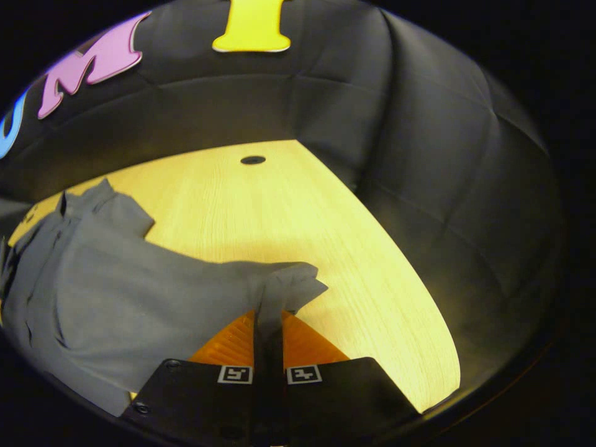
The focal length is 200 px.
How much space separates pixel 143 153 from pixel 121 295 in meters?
0.46

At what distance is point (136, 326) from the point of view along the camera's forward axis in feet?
0.34

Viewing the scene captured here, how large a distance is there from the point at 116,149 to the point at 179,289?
1.660ft

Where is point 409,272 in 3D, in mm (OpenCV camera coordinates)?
(117, 54, 176)

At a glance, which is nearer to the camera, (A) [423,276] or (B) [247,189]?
(B) [247,189]

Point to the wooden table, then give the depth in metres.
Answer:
(262, 211), 0.251 metres

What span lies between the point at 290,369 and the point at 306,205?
0.734 feet

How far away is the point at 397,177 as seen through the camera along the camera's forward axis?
41.7 cm

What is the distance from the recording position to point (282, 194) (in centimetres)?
28.4

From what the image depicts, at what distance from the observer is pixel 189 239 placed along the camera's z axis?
8.00 inches

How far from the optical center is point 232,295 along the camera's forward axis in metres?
0.14

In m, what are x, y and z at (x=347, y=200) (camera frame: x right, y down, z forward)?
(0.070, -0.036, 0.273)

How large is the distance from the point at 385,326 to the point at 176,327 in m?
0.17

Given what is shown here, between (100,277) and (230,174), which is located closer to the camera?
(100,277)

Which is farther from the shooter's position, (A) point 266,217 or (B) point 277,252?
(A) point 266,217

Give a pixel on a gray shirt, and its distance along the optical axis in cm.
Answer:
[113, 298], 11.3 cm

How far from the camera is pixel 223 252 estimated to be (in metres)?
0.19

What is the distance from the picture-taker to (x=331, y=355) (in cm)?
7.6

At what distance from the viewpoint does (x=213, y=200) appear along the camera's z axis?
0.27m
